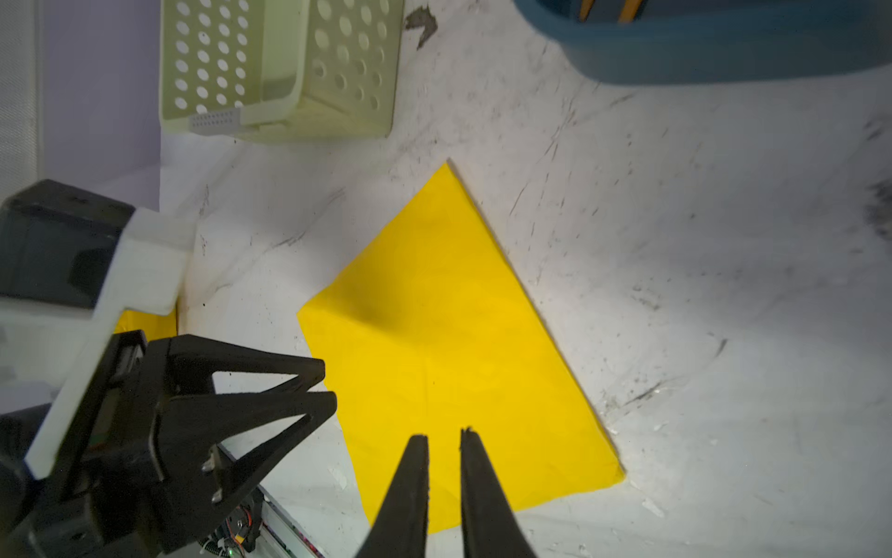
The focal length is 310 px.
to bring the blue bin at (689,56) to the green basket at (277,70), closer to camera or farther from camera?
farther
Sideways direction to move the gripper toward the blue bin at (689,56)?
right
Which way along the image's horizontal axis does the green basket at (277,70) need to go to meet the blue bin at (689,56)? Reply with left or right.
right
